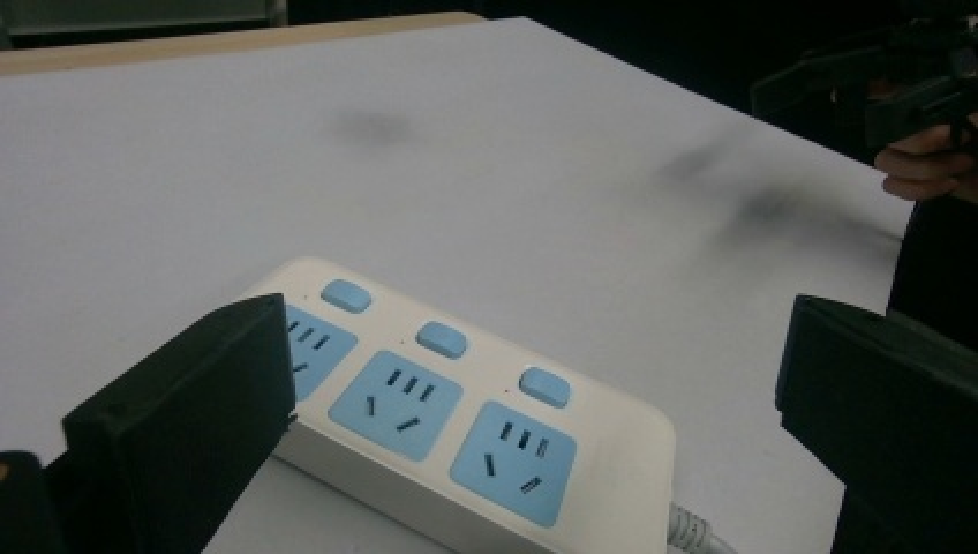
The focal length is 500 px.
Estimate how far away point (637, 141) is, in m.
0.437
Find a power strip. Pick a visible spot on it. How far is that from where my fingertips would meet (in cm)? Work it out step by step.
Where the fingertips would meet: pixel (531, 310), depth ≈ 11.4 cm
Power strip: pixel (469, 437), depth ≈ 16.0 cm
Forward = object depth - fingertip depth = 16.0 - 11.4 = 4.6 cm
Right of the fingertips ≈ -1.6 cm
Down from the fingertips ≈ 4.4 cm
Straight-line distance = sqrt(forward^2 + right^2 + down^2) = sqrt(4.6^2 + (-1.6)^2 + 4.4^2) = 6.6 cm
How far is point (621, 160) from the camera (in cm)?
40.3
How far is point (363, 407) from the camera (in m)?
0.160
